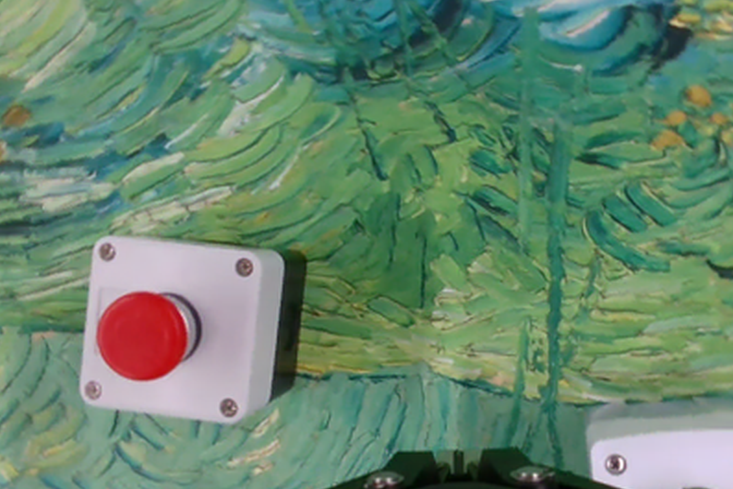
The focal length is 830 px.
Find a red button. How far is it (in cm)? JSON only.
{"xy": [146, 334], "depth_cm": 32.4}
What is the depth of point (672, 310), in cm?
39.3
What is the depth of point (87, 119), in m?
0.423
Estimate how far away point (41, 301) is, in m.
0.426
